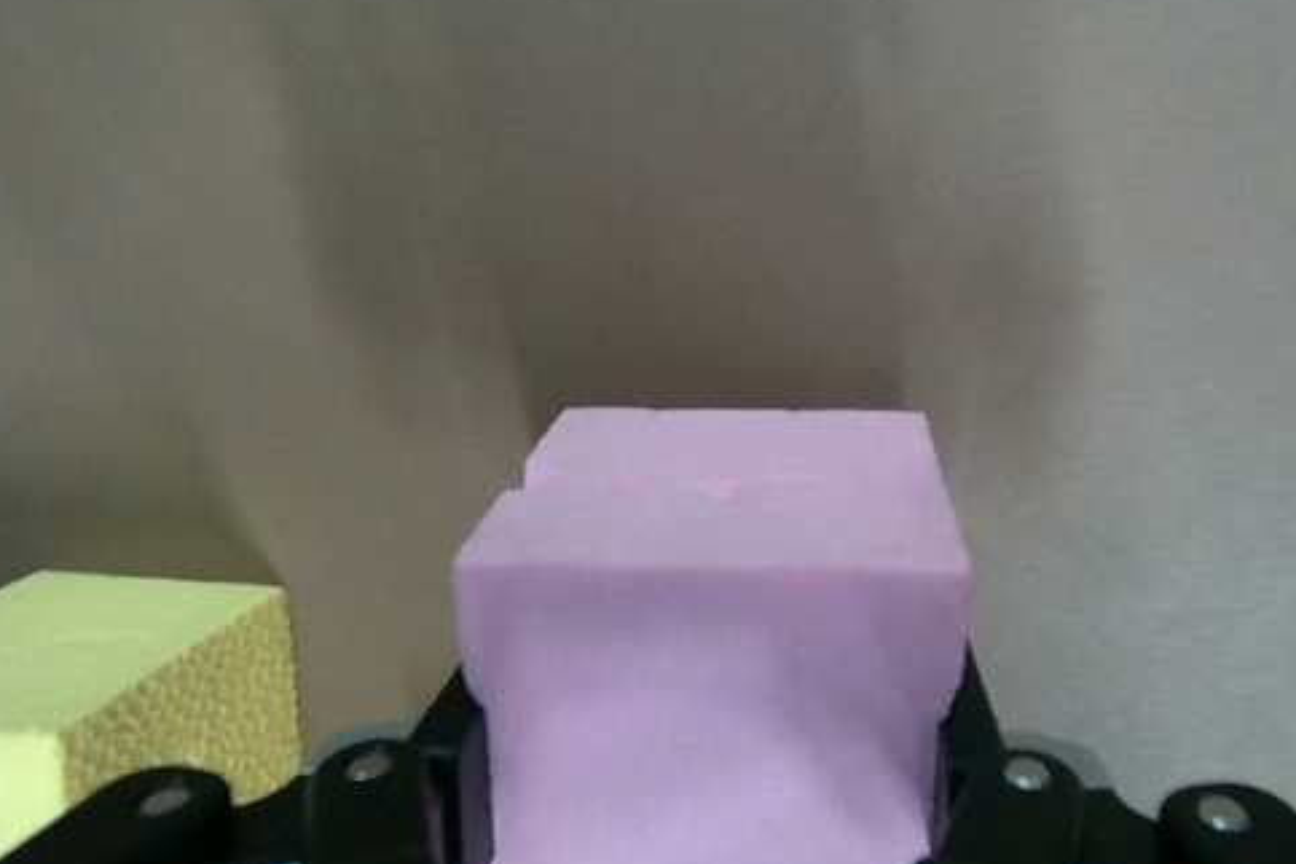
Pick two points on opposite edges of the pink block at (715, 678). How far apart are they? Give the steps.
Real span: about 5.8 cm
Endpoints: (470, 678), (956, 678)
Span in pixels = 956 - 470 = 486 px
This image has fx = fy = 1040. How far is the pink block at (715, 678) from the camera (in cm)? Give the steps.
Distance = focal length * real span / span in pixels = 1040 * 5.8 / 486 = 12.4 cm
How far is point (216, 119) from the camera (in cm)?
20.9
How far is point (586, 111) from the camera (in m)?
0.195
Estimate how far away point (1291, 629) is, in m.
0.185
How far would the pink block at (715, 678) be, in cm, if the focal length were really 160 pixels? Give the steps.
Distance = focal length * real span / span in pixels = 160 * 5.8 / 486 = 1.9 cm
